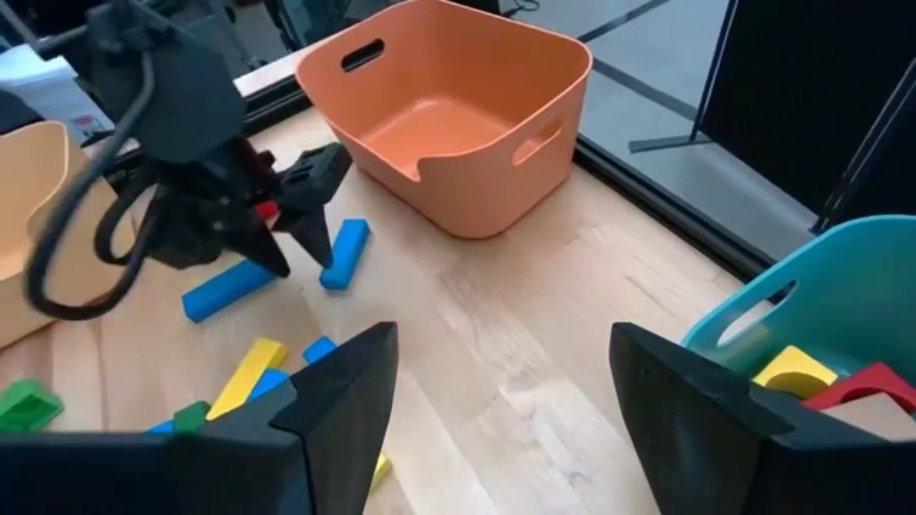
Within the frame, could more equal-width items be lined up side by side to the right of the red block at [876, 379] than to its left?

No.

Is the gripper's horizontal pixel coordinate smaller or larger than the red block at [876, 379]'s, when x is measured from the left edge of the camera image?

Smaller.

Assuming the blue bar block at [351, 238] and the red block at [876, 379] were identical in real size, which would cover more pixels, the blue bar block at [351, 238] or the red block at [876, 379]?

The red block.

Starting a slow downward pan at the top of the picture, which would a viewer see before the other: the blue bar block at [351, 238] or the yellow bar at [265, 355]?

The blue bar block.

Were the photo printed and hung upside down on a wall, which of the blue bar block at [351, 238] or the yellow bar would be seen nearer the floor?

The blue bar block.

